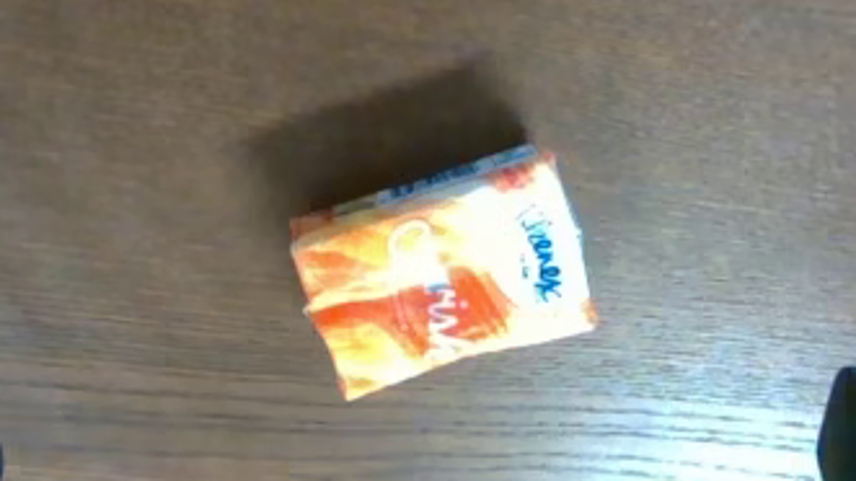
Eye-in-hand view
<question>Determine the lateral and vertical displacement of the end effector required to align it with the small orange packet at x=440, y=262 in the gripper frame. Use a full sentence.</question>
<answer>To center the small orange packet at x=440, y=262 on the tool axis, the gripper moves 0.7 cm right and 6.1 cm down.</answer>
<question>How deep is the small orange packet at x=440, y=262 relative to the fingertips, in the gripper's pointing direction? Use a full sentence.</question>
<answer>The forward offset of the small orange packet at x=440, y=262 from the gripper's fingertips along the tool axis is 11.6 cm.</answer>
